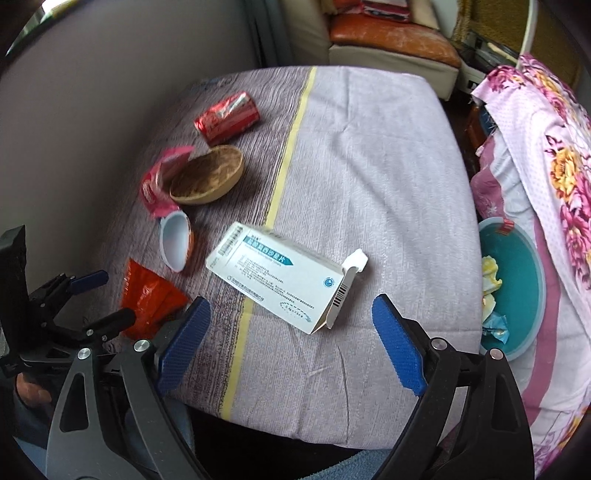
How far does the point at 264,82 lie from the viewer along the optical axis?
380mm

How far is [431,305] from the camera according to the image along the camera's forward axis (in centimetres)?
19.4

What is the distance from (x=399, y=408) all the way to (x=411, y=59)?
46.64 inches

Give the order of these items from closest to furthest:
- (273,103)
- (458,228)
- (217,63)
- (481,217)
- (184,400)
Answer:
(184,400) → (458,228) → (273,103) → (481,217) → (217,63)

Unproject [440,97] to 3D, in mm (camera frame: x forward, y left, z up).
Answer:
(817, -764, 728)

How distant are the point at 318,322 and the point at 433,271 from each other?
0.440 ft

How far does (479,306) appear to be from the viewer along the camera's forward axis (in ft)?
0.59

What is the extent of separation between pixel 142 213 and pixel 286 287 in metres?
0.26

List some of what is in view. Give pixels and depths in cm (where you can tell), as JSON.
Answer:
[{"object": "bowl", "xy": [207, 175], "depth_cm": 29.8}, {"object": "bin", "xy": [532, 295]}, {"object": "cup", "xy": [176, 242], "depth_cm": 25.1}, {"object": "medicine box", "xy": [284, 277], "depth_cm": 20.6}, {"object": "table", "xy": [369, 155], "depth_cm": 27.3}]

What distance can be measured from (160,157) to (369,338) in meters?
0.42

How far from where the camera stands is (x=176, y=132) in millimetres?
365

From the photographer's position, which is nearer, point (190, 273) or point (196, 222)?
point (190, 273)

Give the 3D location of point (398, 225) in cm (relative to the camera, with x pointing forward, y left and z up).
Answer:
(23.2, -11.8, 1.4)

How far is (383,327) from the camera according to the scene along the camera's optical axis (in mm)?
96

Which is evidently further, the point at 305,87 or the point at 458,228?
the point at 305,87

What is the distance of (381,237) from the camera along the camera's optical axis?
230 mm

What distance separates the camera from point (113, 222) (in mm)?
308

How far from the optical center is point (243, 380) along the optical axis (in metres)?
0.19
